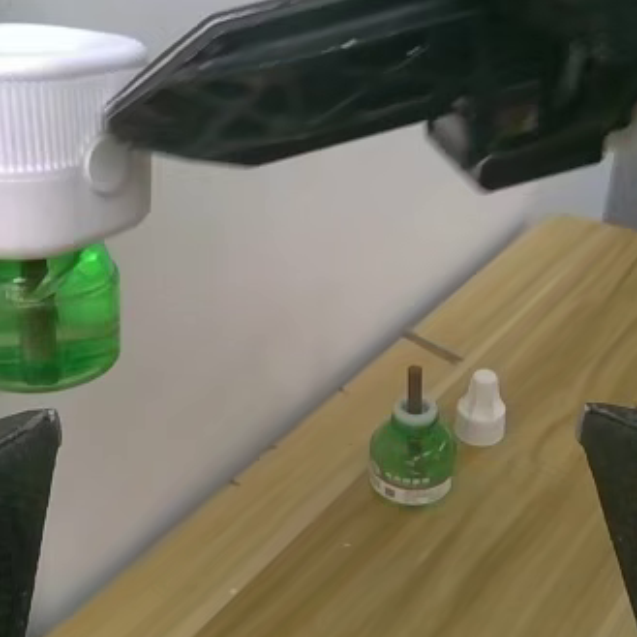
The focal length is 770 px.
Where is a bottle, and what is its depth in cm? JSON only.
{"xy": [411, 446], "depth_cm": 41.5}
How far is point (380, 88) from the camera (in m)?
0.14
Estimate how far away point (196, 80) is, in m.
0.14
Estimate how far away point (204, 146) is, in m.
0.14
